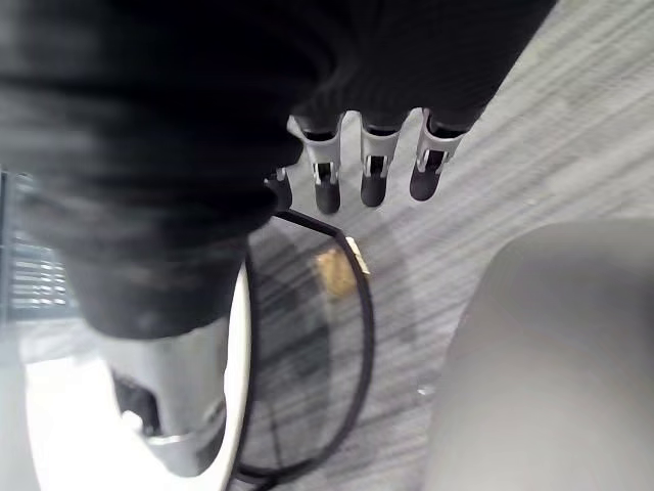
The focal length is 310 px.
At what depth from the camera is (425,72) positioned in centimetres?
8.0

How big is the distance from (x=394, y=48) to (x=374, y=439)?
69.5 cm

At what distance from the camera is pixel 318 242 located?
745mm

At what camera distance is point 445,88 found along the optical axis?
88mm

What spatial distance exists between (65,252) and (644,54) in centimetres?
83.1

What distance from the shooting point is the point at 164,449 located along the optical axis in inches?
3.42

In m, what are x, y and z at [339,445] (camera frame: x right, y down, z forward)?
(0.044, 0.397, 0.653)

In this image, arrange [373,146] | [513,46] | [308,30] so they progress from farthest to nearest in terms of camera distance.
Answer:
[373,146] → [513,46] → [308,30]

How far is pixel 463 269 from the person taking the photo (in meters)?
0.595

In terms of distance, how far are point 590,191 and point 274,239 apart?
2.117 ft

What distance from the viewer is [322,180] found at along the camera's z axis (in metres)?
0.176

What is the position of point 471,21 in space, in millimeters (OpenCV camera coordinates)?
(34, -52, 69)

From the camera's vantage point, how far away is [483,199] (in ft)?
1.957

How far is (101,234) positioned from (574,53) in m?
0.806

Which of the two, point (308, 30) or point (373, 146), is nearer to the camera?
point (308, 30)

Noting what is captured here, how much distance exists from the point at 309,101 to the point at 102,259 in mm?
60

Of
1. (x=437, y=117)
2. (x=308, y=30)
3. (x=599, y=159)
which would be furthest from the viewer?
(x=599, y=159)

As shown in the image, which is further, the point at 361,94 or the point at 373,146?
the point at 373,146

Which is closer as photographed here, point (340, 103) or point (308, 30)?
point (308, 30)

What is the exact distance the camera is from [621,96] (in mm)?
520

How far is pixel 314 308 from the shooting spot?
0.727m

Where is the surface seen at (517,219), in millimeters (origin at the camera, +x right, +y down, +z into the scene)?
(363, -68, 566)

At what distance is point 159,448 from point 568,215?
2.169 ft
